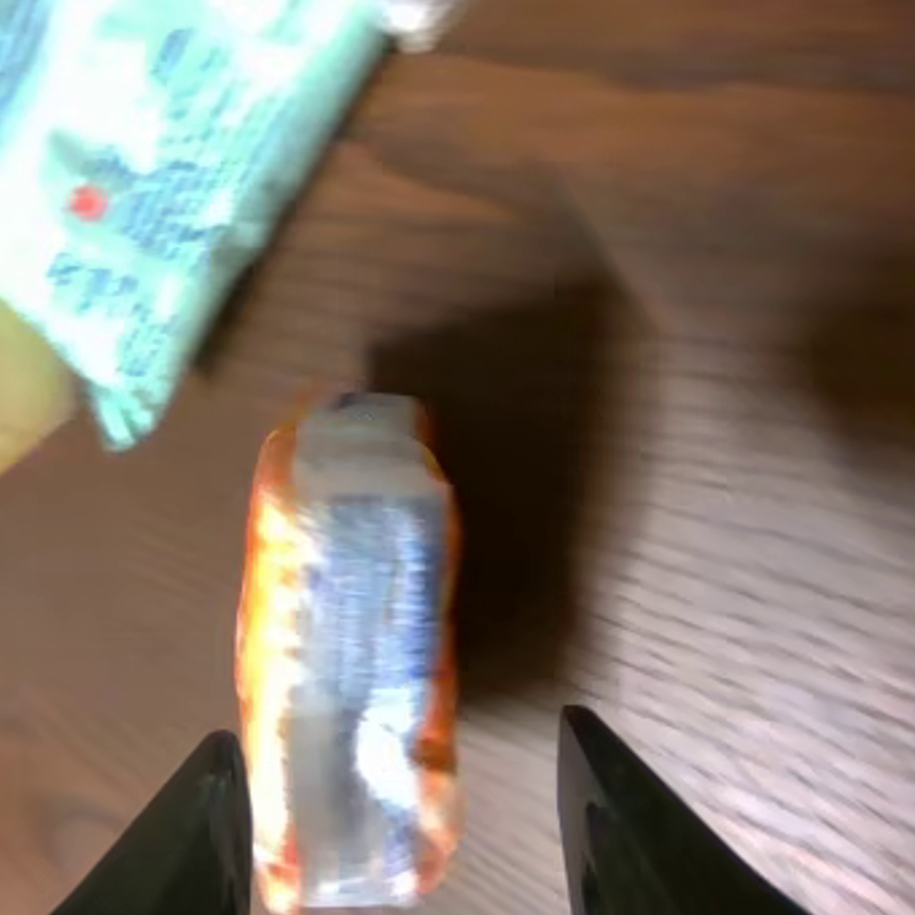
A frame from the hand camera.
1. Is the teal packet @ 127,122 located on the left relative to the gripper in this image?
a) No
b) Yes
b)
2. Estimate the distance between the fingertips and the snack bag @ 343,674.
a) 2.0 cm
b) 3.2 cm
a)
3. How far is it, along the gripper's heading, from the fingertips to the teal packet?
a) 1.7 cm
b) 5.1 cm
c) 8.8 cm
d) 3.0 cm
c)
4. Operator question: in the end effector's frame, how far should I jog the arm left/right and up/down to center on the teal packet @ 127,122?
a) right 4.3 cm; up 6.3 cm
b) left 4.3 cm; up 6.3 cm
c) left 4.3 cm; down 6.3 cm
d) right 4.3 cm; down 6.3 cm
b)
